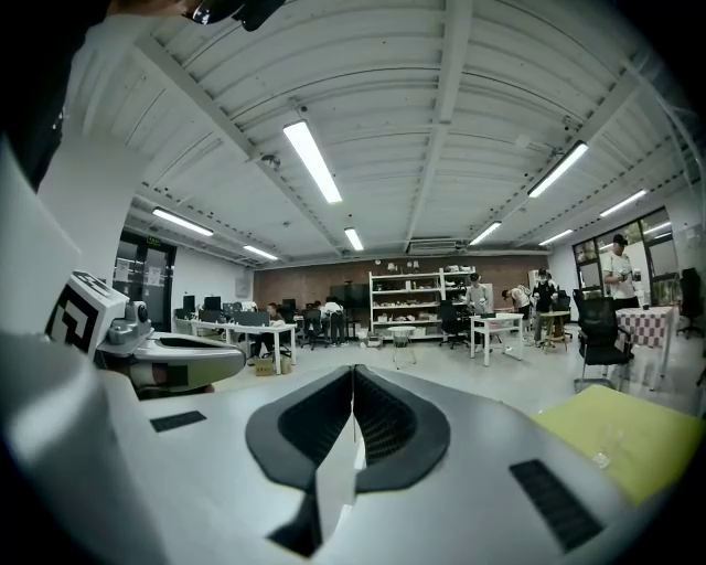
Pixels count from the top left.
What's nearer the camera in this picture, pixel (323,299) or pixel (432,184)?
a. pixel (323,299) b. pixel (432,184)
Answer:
b
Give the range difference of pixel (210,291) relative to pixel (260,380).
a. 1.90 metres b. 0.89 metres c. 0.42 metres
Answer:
a
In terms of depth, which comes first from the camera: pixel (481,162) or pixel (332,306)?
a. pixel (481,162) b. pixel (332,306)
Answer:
a
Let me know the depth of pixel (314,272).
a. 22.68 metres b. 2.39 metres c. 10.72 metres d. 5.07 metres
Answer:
d
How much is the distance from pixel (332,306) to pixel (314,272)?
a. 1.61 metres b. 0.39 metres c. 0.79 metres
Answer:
a
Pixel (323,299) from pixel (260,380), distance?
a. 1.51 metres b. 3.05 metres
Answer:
b
